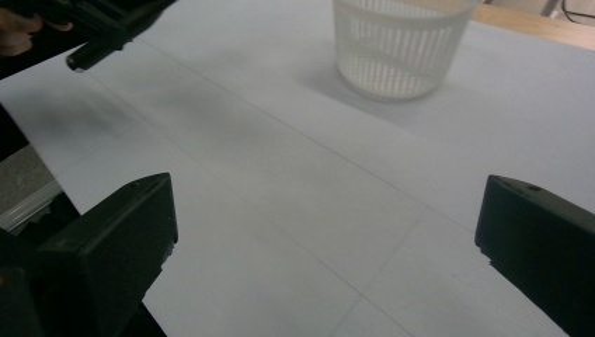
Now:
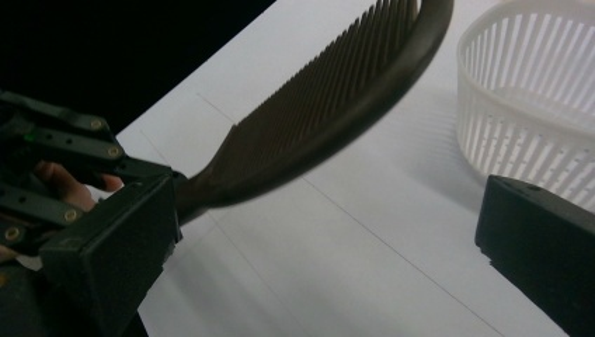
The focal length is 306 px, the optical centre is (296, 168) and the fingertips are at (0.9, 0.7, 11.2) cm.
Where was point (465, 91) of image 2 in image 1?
[341, 15]
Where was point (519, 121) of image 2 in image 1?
[382, 22]
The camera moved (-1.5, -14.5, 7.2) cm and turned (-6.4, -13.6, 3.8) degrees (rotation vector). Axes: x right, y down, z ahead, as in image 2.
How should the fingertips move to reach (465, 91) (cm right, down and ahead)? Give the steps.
Same point in image 1: (341, 15)
Lens distortion: small
Without the rotation = (341, 15) rotated by (6.4, 13.6, -3.8) degrees = (412, -48)
Parallax in y = -48 − 91 = -139 px
Pixels from centre = -48 − 168 = -216 px
Depth = (focal length × move down − pixels from centre × move ahead) ÷ parallax = (306 × (-14.5) − (-216) × 7.2) ÷ (-139) = (-4437 − (-1555.2)) ÷ (-139) = -2881.8 ÷ (-139) = 20.7 cm
Right of the camera = (x − centre x) × depth ÷ focal length = (465 − 296) × 20.7 ÷ 306 = 11.4 cm
Down from the camera = (y − centre y) × depth ÷ focal length = (91 − 168) × 20.7 ÷ 306 = -5.2 cm
Offset = (right, down, depth) − fingertips = (11.4, -5.2, 20.7) − (0.9, 0.7, 11.2) = (10.5, -5.9, 9.5) cm
Between the fingers? no
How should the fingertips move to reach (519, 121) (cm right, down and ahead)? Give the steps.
Same point in image 1: (382, 22)
Lens distortion: small
Without the rotation = (382, 22) rotated by (6.4, 13.6, -3.8) degrees = (464, -50)
Parallax in y = -50 − 121 = -171 px
Pixels from centre = -50 − 168 = -218 px
Depth = (focal length × move down − pixels from centre × move ahead) ÷ parallax = (306 × (-14.5) − (-218) × 7.2) ÷ (-171) = (-4437 − (-1569.6)) ÷ (-171) = -2867.4 ÷ (-171) = 16.8 cm
Right of the camera ≈ 12.4 cm
Down from the camera ≈ -2.6 cm
Offset = (right, down, depth) − fingertips = (12.4, -2.6, 16.8) − (0.9, 0.7, 11.2) = (11.5, -3.3, 5.6) cm
Between the fingers? no
